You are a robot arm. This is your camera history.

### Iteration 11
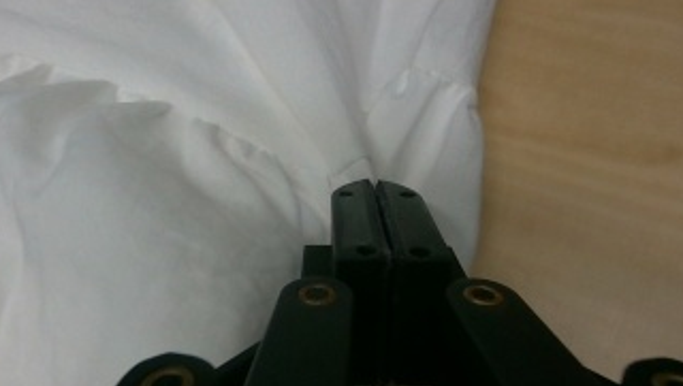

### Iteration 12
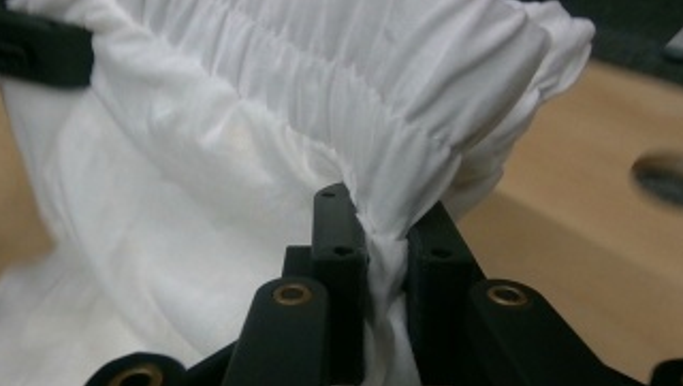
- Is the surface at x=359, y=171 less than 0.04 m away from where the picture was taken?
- nope
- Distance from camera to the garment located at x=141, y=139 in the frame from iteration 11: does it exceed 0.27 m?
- nope
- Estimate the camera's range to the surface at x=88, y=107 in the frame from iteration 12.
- approximately 0.162 m
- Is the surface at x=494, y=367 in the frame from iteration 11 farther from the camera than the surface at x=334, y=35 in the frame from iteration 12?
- nope
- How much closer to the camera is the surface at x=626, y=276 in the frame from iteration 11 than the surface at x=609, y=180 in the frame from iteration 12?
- 0.188 m
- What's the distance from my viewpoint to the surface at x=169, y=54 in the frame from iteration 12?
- approximately 0.146 m
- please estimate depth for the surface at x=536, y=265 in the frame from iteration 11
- approximately 0.110 m
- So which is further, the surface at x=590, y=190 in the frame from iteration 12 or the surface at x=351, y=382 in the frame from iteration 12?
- the surface at x=590, y=190 in the frame from iteration 12
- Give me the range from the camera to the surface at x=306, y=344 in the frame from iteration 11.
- approximately 0.061 m
